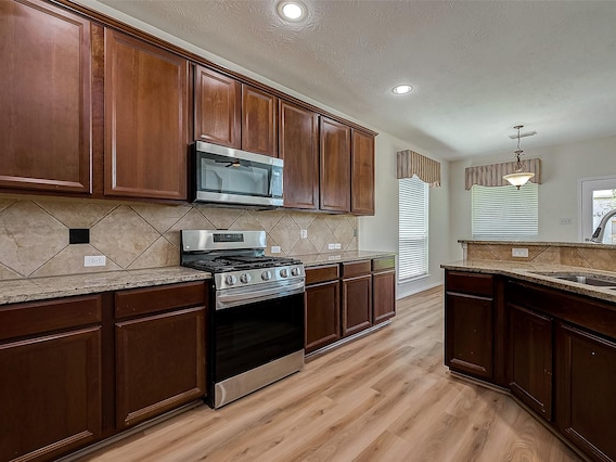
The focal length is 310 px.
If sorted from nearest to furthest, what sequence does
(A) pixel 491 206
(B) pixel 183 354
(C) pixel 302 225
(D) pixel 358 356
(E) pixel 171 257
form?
1. (B) pixel 183 354
2. (E) pixel 171 257
3. (D) pixel 358 356
4. (C) pixel 302 225
5. (A) pixel 491 206

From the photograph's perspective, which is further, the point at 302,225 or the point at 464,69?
the point at 302,225

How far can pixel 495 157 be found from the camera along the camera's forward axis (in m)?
6.06

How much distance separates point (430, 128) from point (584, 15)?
248 cm

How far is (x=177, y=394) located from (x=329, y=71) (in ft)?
9.54

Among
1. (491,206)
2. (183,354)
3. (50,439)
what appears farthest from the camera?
(491,206)

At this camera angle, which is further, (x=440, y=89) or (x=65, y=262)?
(x=440, y=89)

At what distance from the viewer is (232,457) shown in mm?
1741

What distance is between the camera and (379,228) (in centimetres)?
474

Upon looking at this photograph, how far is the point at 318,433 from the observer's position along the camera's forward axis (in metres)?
1.93

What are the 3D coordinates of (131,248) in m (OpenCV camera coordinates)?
(-1.29, 0.13, 2.35)

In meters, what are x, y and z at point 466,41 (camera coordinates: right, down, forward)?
(1.25, -1.49, 2.43)

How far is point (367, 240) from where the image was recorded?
14.8ft

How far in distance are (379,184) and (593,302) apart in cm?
335

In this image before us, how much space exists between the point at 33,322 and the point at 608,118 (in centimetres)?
622

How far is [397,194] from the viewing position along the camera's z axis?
510cm

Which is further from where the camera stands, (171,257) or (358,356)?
(358,356)

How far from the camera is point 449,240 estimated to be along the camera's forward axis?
21.9ft

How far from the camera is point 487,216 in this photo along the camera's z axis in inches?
243

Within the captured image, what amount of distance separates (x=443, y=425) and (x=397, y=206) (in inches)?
141

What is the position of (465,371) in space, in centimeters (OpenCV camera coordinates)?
(128, 114, 250)

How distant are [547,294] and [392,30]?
210 centimetres

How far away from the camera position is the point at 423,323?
158 inches
